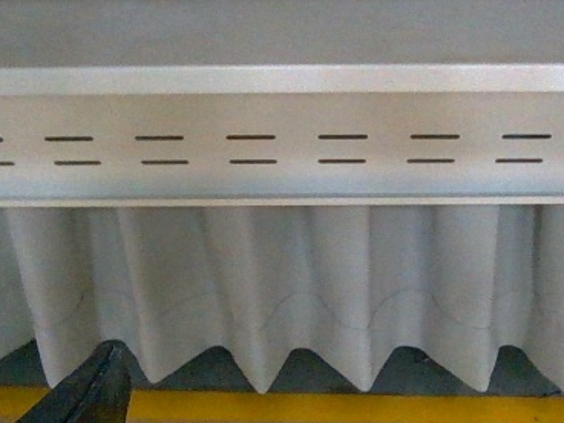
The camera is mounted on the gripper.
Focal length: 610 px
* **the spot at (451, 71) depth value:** 45.1 cm
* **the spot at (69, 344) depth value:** 72.3 cm
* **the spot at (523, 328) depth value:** 71.5 cm
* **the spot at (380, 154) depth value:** 61.8 cm
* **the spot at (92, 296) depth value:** 76.0 cm
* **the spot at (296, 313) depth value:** 74.1 cm
